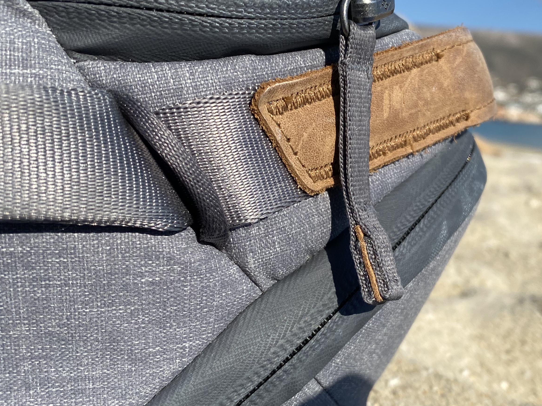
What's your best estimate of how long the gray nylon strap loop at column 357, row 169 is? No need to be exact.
It's about 6 cm long.
